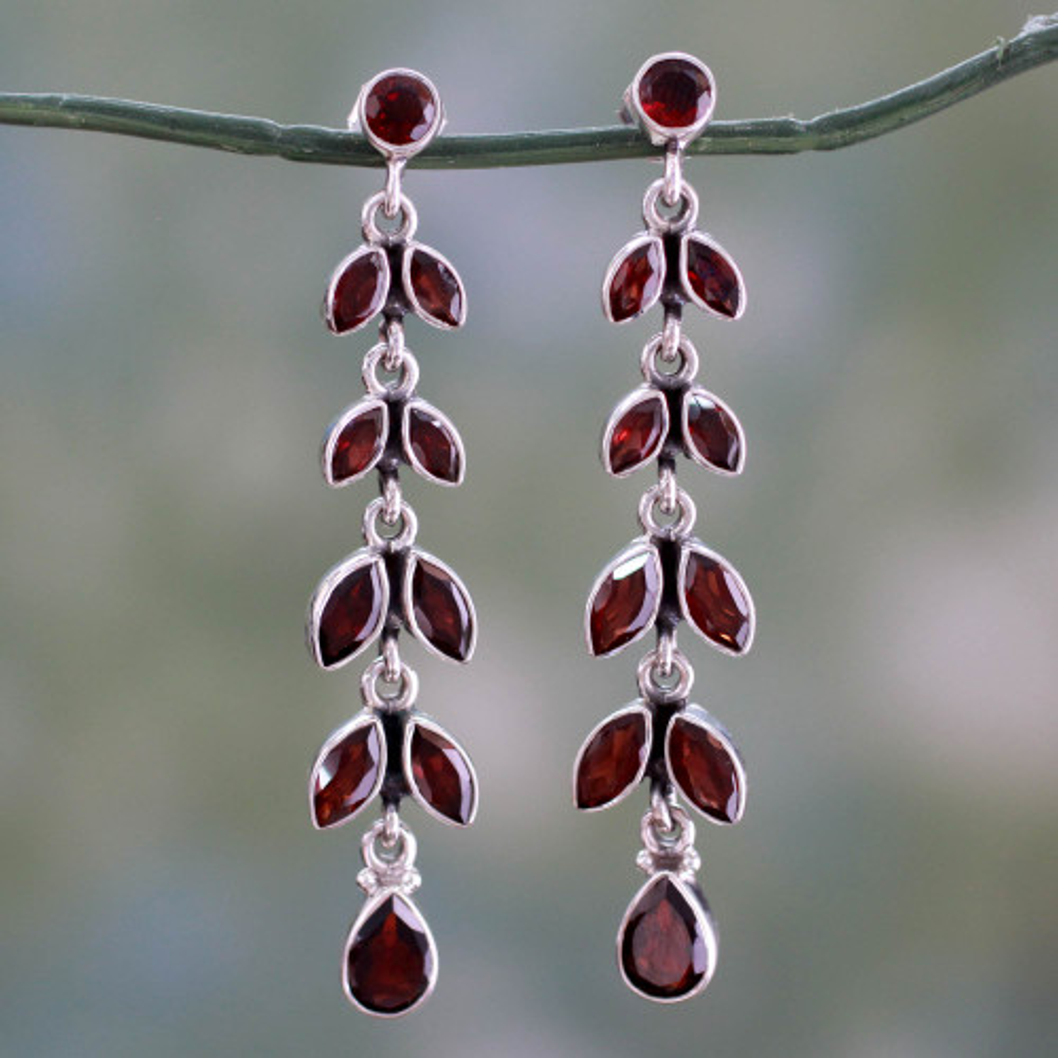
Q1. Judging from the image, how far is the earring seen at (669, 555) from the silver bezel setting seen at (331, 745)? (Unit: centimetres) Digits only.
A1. 2.6

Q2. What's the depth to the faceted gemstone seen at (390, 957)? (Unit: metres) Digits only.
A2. 0.176

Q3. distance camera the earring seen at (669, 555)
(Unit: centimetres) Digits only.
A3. 17.8

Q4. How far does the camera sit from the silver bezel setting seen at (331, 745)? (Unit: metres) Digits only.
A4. 0.176

